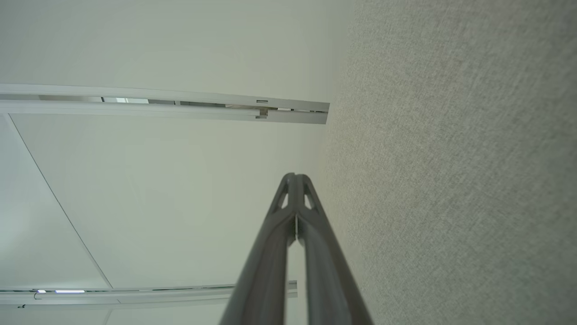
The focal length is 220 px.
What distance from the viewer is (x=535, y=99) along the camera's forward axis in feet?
0.333
